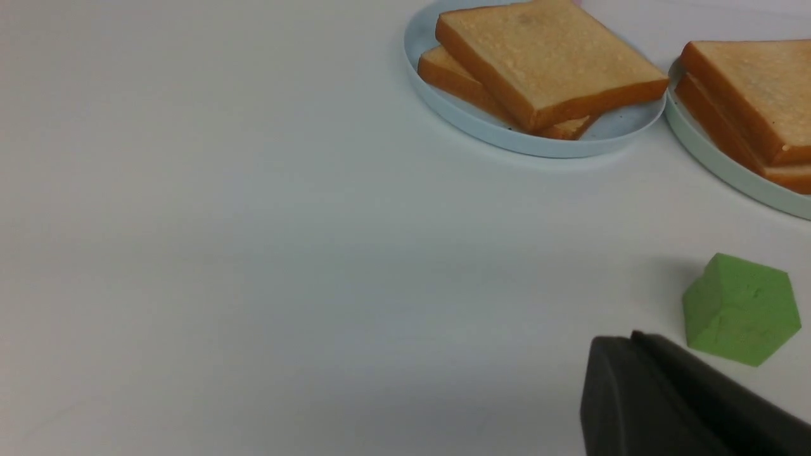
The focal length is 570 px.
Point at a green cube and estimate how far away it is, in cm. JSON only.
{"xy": [742, 315], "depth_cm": 25.1}
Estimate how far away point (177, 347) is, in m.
0.233
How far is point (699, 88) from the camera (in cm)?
39.4
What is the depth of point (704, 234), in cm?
33.1
